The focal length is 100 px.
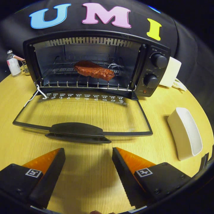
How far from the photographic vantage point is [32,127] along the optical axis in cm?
12.5

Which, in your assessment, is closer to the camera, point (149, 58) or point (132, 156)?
point (132, 156)

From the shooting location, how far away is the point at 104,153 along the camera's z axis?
0.151 m

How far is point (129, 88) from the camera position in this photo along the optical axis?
237 mm

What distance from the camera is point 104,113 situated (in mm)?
208

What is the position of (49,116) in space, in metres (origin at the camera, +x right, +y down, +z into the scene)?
(-0.125, 0.022, 0.185)

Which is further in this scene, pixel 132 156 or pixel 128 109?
pixel 128 109

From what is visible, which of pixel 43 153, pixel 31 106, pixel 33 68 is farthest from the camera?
pixel 31 106

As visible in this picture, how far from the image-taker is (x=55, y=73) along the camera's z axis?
249 mm

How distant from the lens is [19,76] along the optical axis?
1.009 ft

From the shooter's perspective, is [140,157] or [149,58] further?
[149,58]

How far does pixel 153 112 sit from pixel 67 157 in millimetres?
237

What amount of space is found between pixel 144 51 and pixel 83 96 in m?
0.187

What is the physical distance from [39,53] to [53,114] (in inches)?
6.86

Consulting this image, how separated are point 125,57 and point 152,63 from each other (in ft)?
0.333

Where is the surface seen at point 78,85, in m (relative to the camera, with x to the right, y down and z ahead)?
(-0.070, -0.063, 0.229)

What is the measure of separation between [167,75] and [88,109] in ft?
1.136

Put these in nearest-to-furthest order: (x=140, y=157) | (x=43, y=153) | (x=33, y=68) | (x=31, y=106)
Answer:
(x=140, y=157)
(x=43, y=153)
(x=33, y=68)
(x=31, y=106)

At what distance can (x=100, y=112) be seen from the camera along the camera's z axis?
0.686 ft

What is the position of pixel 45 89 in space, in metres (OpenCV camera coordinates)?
(-0.157, -0.055, 0.214)

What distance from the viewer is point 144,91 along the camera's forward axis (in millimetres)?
233

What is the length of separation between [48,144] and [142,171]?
0.163m

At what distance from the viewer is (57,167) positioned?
8.4 centimetres
